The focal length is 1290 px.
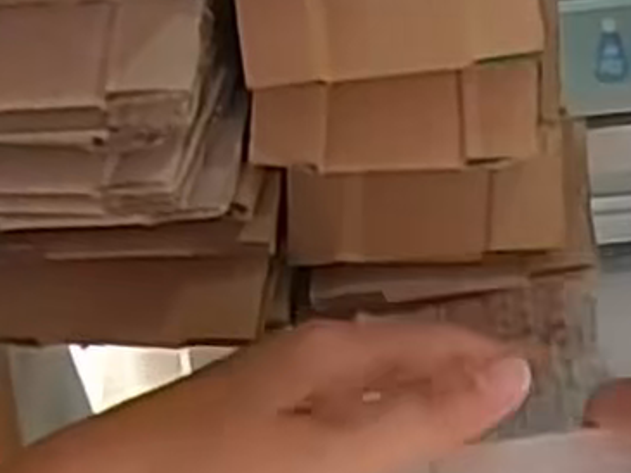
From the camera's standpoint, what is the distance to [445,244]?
0.46m

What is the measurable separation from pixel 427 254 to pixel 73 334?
124 millimetres

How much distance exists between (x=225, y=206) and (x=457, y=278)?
8.6 centimetres

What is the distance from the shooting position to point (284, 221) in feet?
1.54

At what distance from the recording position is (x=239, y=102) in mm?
461

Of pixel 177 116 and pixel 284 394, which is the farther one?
pixel 177 116

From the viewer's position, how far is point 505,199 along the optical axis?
0.45m

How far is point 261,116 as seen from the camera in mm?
454

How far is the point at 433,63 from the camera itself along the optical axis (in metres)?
0.43

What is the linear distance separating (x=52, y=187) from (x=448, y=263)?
0.449 feet

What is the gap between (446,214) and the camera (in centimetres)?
45.6

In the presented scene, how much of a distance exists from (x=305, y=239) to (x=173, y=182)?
66 millimetres

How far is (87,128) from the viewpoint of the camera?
1.377 feet

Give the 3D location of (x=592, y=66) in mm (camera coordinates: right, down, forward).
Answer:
(430, -264, 1978)

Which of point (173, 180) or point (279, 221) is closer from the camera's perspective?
point (173, 180)

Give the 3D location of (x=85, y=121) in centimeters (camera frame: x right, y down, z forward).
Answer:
(-7.3, -3.7, 41.9)

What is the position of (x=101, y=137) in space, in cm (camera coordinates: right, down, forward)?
(-6.9, -3.2, 42.1)

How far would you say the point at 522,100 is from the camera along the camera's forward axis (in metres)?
0.44

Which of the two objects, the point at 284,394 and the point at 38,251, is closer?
the point at 284,394

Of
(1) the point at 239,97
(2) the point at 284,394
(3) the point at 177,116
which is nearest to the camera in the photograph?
(2) the point at 284,394

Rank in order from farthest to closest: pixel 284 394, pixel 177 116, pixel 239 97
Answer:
pixel 239 97 > pixel 177 116 > pixel 284 394

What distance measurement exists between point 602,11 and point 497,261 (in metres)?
1.59

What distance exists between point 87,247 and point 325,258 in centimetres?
8.2
